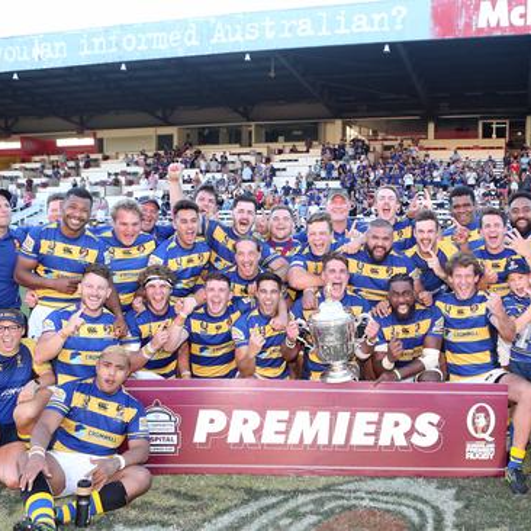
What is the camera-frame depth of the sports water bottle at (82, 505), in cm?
400.8
